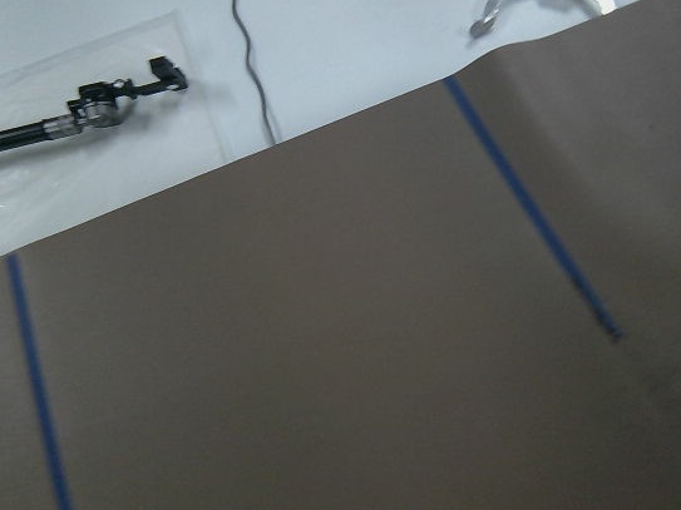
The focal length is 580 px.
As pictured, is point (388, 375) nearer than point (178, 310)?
Yes

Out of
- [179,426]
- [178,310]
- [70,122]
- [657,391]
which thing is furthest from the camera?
[70,122]

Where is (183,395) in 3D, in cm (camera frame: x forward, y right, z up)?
(43.0, -11.4, -10.3)

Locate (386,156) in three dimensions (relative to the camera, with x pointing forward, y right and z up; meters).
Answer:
(0.477, 0.038, 0.081)

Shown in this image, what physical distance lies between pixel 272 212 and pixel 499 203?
0.590ft

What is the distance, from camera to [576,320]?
0.409 m

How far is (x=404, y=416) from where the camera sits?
1.320 feet

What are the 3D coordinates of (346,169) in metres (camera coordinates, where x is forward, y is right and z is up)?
(0.478, 0.005, 0.070)

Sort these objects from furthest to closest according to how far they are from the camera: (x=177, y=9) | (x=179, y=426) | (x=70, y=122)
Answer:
1. (x=177, y=9)
2. (x=70, y=122)
3. (x=179, y=426)

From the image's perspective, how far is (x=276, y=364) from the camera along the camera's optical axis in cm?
42.8

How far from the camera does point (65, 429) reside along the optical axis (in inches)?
17.06

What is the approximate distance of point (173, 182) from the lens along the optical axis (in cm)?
62.4

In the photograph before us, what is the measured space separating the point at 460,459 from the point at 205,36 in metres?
0.552

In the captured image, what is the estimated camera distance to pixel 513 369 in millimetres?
403

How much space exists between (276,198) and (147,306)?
0.132 metres

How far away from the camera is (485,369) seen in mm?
406

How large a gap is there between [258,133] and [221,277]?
0.229 m

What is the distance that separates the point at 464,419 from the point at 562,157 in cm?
21.8

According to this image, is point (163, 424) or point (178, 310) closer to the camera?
point (163, 424)

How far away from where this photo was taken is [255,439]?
411 millimetres

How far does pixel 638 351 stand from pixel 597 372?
1.28 inches

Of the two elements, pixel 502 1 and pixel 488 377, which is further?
pixel 502 1

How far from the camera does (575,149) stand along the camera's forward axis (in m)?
0.456
